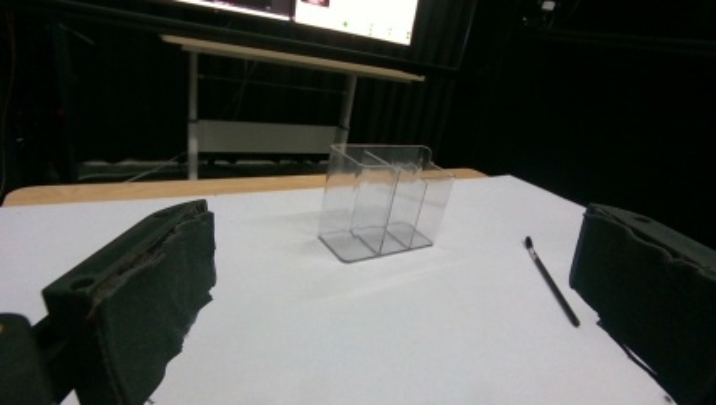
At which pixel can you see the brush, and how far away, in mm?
[551, 280], 390 mm

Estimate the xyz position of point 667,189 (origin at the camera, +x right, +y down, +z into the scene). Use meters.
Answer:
(0.877, -0.037, 1.029)

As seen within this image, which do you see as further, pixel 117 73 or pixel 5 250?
pixel 117 73

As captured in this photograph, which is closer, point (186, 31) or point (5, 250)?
point (5, 250)

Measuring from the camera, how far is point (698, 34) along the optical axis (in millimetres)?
1025

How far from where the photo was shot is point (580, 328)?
1.082 feet

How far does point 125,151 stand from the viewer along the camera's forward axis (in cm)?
198.2

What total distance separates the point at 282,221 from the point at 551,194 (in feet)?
1.772

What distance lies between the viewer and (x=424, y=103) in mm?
2686

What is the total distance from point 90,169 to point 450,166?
5.924ft

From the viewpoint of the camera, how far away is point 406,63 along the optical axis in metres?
1.346

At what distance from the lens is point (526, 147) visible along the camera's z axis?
4.652 ft

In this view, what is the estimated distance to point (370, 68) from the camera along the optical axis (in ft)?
4.633

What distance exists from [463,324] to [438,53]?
7.704 ft

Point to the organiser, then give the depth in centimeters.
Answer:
(384, 203), 35.0 centimeters

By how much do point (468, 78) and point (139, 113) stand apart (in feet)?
5.497

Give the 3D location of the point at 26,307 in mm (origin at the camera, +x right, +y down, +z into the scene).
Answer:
(-218, 69, 239)

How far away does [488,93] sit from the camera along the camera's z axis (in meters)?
1.484

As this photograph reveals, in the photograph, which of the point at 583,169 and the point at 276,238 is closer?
the point at 276,238
